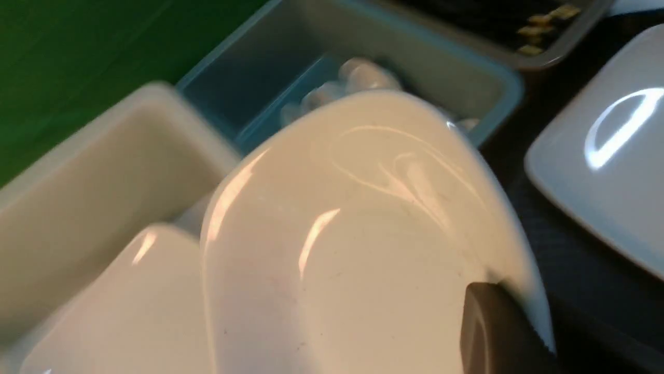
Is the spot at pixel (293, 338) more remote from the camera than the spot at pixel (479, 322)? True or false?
true
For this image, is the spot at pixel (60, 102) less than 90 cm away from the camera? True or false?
true
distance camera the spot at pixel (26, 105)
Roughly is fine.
42 cm
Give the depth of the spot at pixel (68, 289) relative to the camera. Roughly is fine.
52 cm
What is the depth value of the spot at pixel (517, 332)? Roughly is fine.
9 cm
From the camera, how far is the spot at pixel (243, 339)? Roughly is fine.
19 cm
